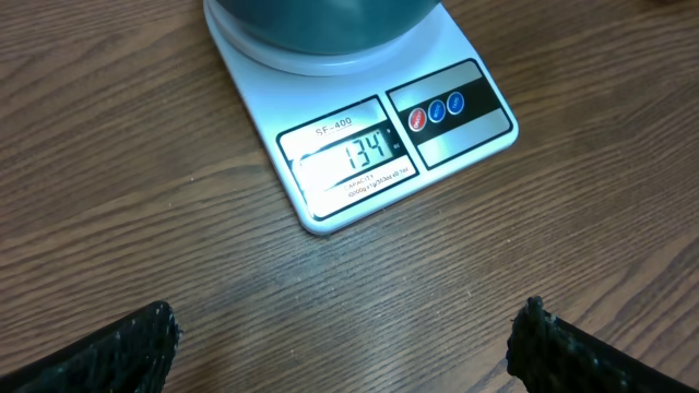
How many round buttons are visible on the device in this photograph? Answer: There are three round buttons visible on the device.
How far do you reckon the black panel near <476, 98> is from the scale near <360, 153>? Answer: Estimated: 8.6 cm.
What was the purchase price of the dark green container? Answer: The purchase price of the container cannot be determined from the photograph.
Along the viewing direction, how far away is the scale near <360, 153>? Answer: Close to 20.7 cm.
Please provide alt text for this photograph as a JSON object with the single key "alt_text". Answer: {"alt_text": "A dark green container resting on a digital scale on a brown wood-grain surface, with two black gripper fingers at the lower edge."}
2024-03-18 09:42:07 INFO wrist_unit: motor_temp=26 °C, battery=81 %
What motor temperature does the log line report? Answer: The log line reports a motor temperature of 26 °C.
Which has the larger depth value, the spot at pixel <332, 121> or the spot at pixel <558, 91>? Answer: It's the spot at pixel <558, 91>.
